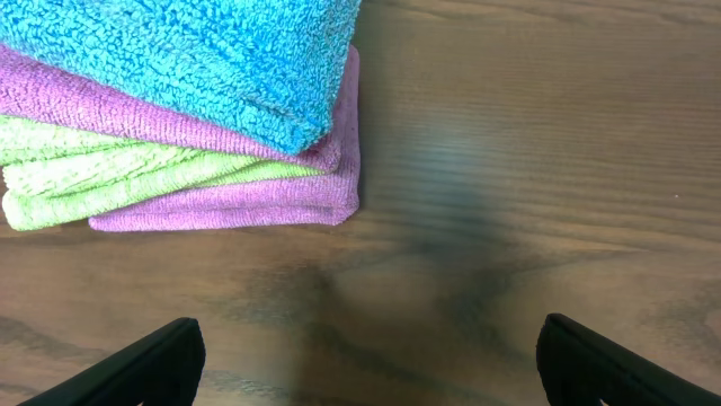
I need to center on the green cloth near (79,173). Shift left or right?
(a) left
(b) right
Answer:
a
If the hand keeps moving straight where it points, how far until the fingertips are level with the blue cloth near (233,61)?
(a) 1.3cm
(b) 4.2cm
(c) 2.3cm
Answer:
b
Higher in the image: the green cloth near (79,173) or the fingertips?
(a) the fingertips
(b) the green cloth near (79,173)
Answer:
b
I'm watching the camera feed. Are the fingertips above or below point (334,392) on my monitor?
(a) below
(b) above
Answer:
b
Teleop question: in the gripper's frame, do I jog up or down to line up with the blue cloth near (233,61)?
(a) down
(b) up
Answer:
b
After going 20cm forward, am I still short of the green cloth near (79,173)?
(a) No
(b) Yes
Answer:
a
